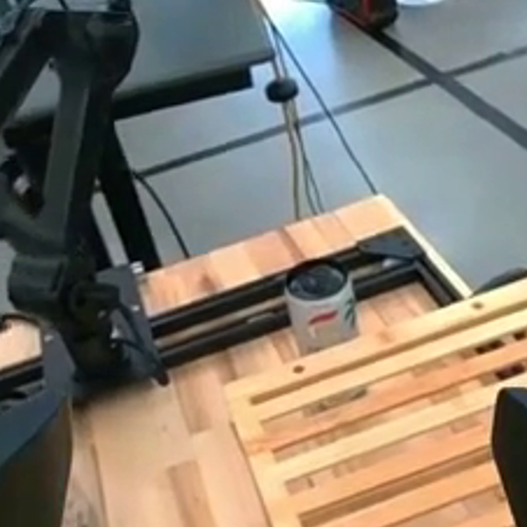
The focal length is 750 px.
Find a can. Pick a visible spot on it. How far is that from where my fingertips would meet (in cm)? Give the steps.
Where the fingertips would meet: pixel (291, 416), depth ≈ 10.9 cm
Can: pixel (315, 283), depth ≈ 64.1 cm
Ahead = object depth - fingertip depth = 64.1 - 10.9 = 53.2 cm
Right of the fingertips ≈ 7.2 cm
Down from the fingertips ≈ -2.3 cm
Distance = √(ahead² + right² + down²) = √(53.2² + 7.2² + (-2.3)²) = 53.7 cm
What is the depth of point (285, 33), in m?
3.744
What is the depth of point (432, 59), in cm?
322.2
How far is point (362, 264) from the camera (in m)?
0.860
